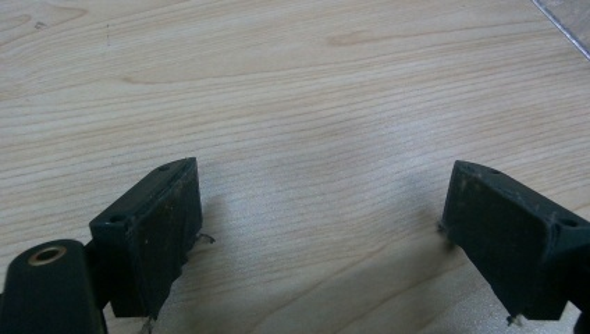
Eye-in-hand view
nearer to lens (the point at (483,308) / the point at (397,137)): point at (483,308)
camera range to the point at (78,142) (inches): 4.7
measured depth of the point at (493,253) (inches): 2.9
farther from viewpoint the point at (512,43) vs the point at (306,316): point at (512,43)
